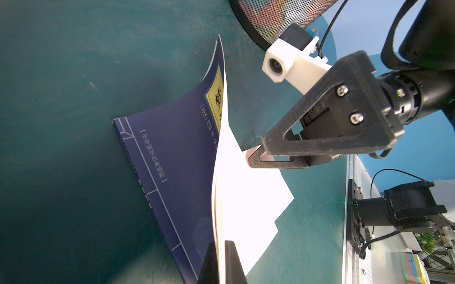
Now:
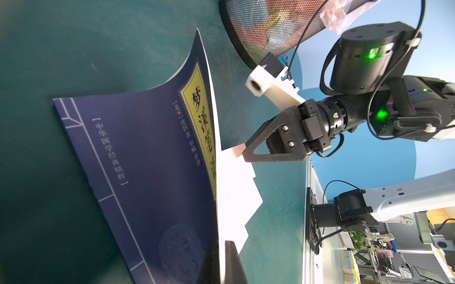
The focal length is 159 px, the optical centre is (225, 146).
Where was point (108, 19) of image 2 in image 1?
[106, 36]
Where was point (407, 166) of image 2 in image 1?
out of view
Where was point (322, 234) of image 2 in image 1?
[371, 234]
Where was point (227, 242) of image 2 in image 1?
on the gripper
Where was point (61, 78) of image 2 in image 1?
[64, 100]
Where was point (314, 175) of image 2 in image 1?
[359, 163]
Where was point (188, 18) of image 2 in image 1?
[191, 15]
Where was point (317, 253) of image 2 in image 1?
[363, 257]
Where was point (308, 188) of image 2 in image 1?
[350, 180]
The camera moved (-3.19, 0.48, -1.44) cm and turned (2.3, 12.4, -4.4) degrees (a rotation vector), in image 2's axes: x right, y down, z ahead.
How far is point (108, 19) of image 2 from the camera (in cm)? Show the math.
Same point in image 1: (106, 36)
Lens distortion: small, but non-square pixels can throw off triangulation
Estimated depth ≈ 14.5 cm
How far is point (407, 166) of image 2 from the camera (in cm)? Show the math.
Same point in image 1: out of view, so can't triangulate
Estimated depth ≈ 59.5 cm
